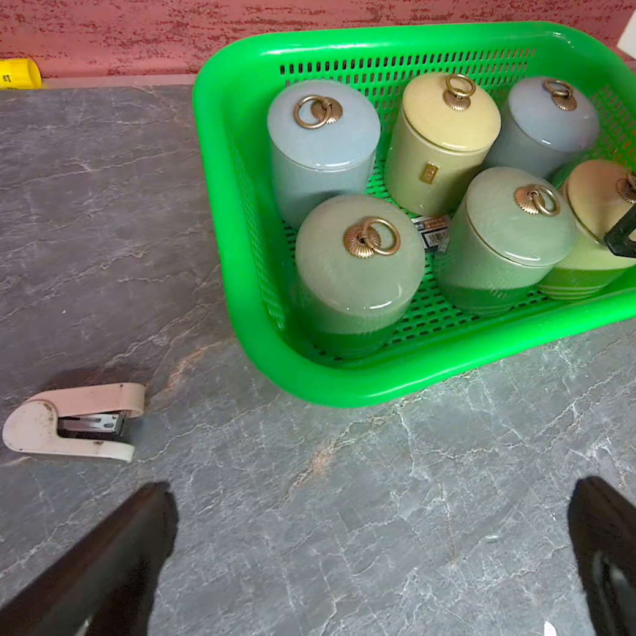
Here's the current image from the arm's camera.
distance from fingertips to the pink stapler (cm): 23
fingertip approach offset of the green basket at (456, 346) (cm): 12
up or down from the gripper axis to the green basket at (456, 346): down
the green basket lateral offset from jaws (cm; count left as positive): -5
